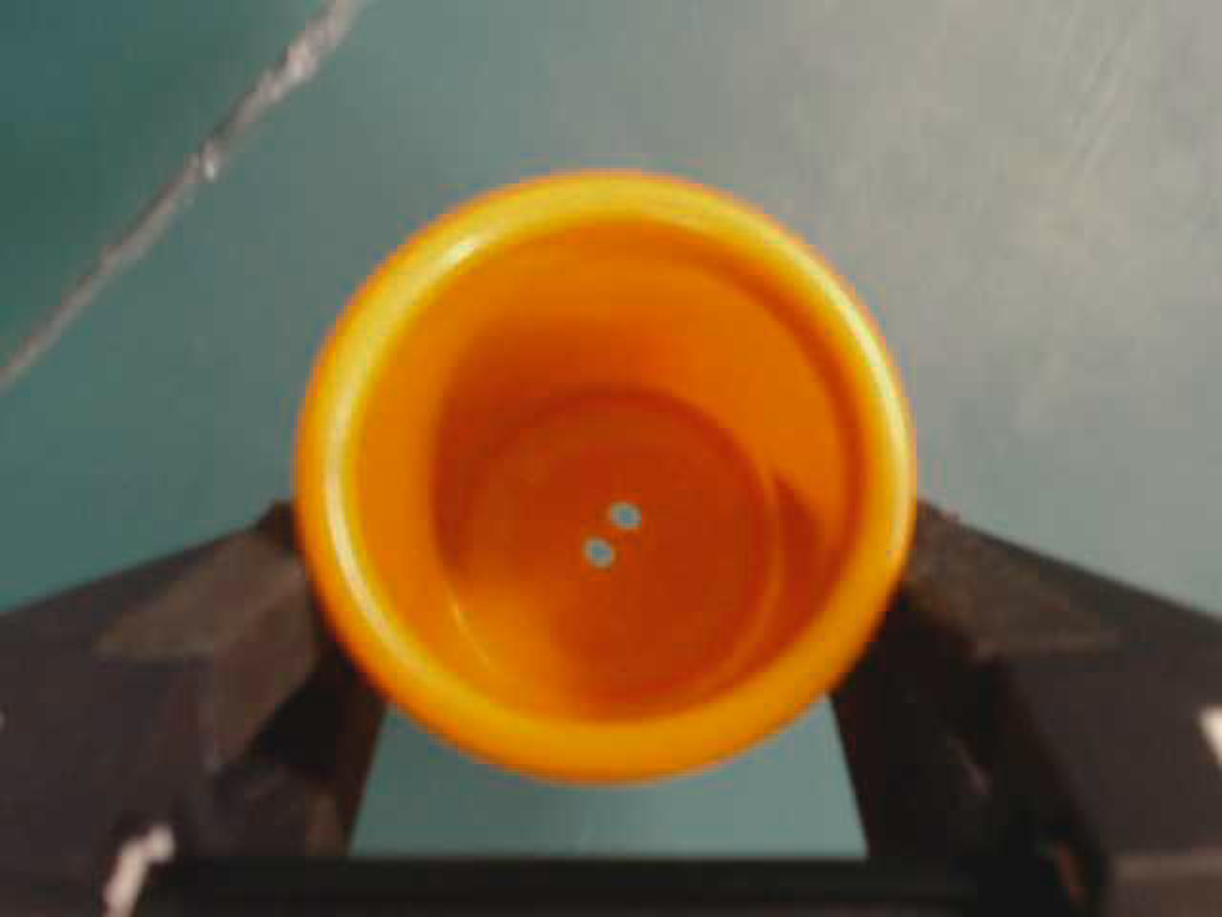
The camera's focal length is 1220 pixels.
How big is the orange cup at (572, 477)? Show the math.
Actual size ≈ 5.6 cm
Endpoints: (298, 477), (913, 477)
Apparent size = 913 - 298 = 615 px
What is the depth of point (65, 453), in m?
0.207
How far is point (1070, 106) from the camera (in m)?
0.239
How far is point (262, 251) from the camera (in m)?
0.216
